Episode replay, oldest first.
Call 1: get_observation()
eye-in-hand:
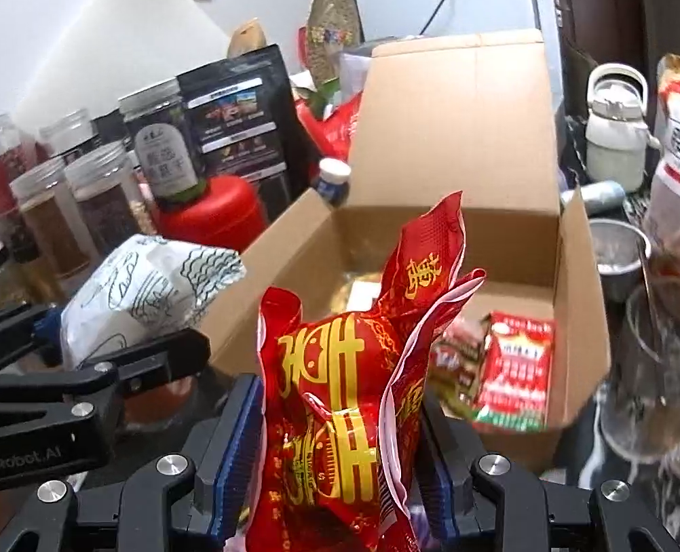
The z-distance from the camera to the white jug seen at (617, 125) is forty-six centimetres.
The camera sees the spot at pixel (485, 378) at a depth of thirty centimetres.
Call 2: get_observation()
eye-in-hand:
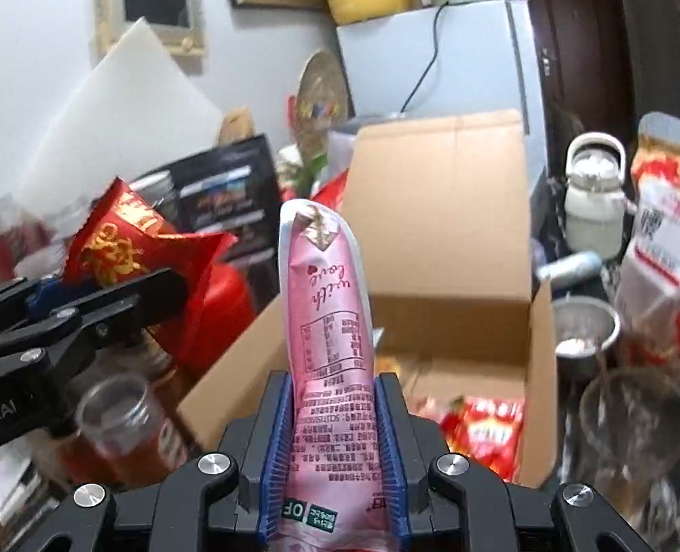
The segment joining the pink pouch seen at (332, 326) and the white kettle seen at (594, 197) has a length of fifty-six centimetres.
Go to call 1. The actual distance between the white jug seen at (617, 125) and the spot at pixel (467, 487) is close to fifty-nine centimetres.
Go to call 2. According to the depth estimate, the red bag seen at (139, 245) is fifteen centimetres from the camera.
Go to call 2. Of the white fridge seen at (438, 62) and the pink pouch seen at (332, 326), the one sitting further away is the white fridge.
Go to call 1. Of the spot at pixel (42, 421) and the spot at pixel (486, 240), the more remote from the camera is the spot at pixel (486, 240).
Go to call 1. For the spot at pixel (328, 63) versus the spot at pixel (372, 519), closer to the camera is the spot at pixel (372, 519).
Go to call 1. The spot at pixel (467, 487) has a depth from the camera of seven centimetres.
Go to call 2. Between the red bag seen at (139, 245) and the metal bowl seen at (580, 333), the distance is forty-five centimetres.
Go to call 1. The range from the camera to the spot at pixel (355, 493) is eight centimetres.
